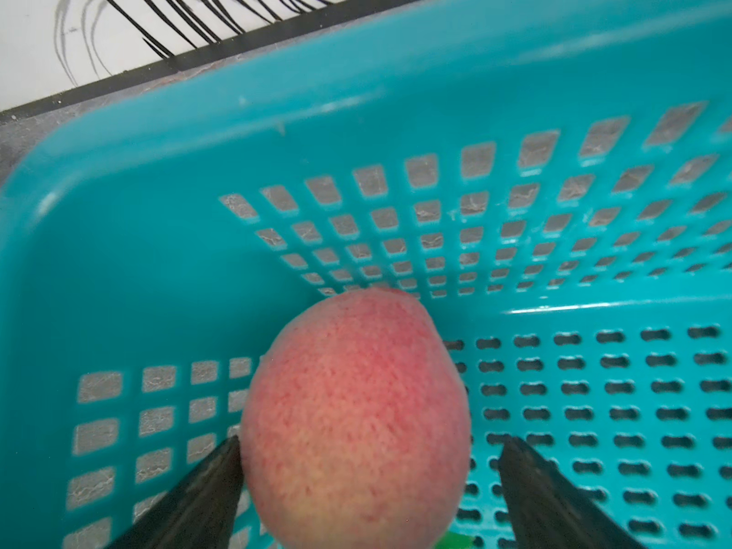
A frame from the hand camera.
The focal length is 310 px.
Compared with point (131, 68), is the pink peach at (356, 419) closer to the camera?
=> Yes
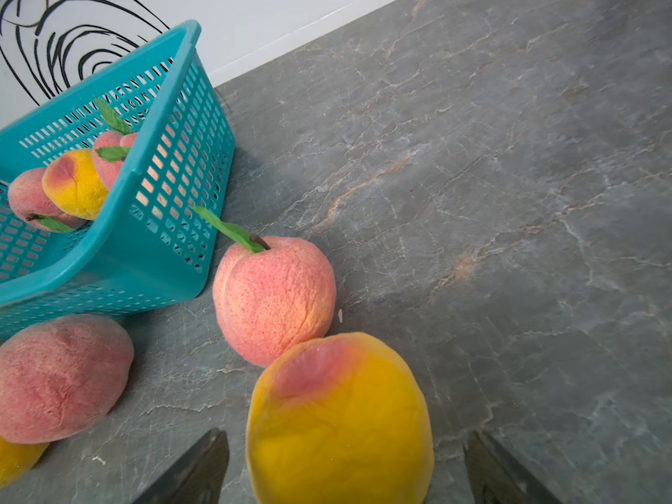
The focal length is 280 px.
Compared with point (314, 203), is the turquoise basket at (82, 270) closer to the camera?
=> Yes
